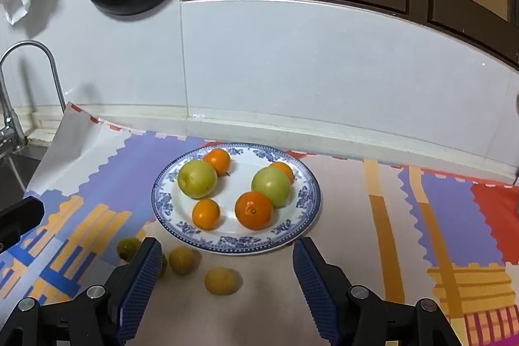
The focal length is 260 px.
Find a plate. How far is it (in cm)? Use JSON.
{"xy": [172, 207], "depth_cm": 30.6}
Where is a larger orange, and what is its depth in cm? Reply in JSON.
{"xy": [252, 205], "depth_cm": 26.8}
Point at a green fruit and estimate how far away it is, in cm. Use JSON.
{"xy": [197, 177], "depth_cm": 30.6}
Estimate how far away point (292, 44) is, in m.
0.329
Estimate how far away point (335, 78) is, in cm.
33.9
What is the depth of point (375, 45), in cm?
29.0
